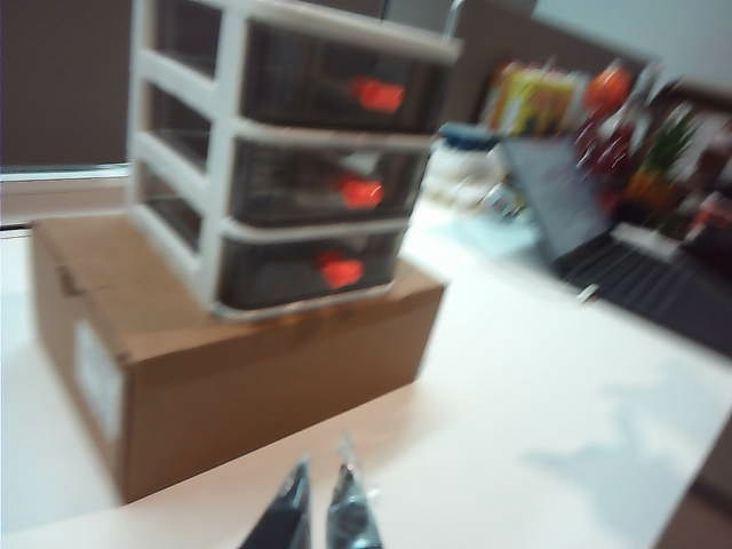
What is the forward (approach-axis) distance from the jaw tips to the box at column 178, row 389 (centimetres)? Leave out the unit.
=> 14.3
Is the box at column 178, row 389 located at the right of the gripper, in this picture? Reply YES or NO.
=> NO
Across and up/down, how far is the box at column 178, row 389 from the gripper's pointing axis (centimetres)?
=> 9.4 left, then 10.4 down
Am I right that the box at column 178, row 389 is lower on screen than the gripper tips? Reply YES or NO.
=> NO
